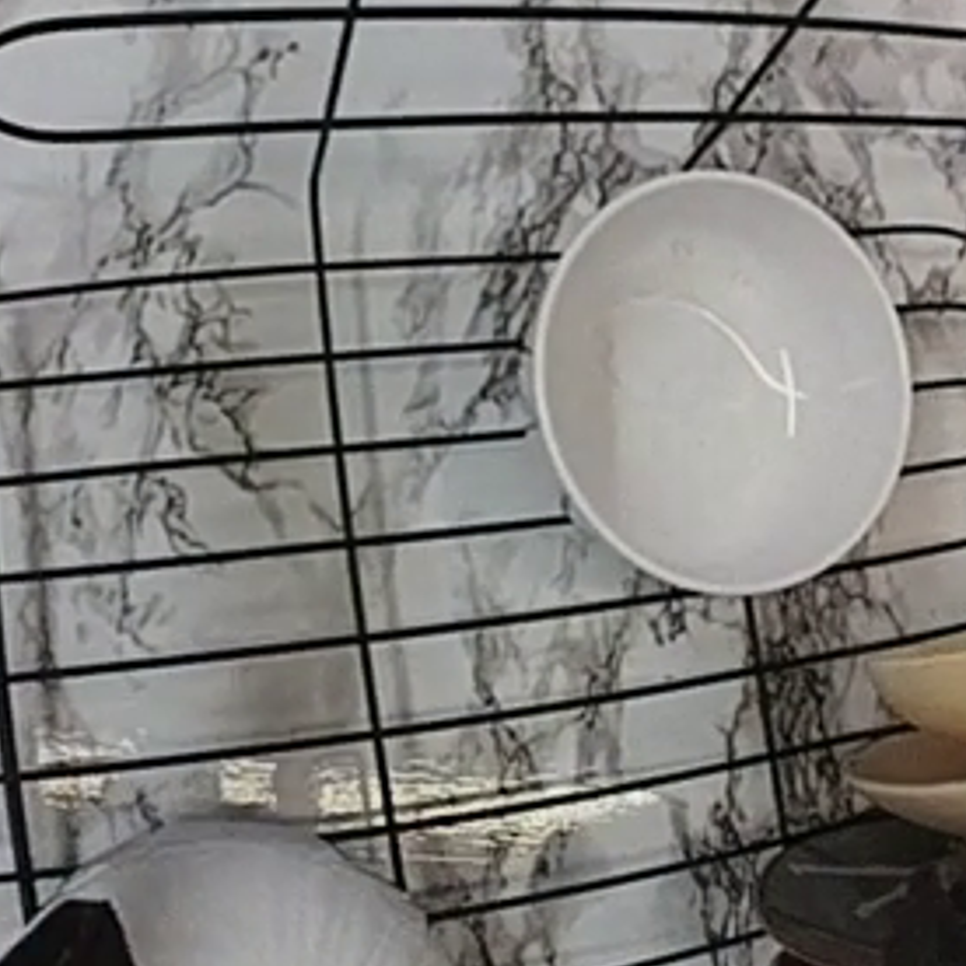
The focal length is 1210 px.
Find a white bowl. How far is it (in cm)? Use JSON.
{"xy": [719, 369], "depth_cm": 35.3}
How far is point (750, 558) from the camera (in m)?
0.316
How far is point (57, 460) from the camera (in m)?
0.330
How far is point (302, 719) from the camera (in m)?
0.327
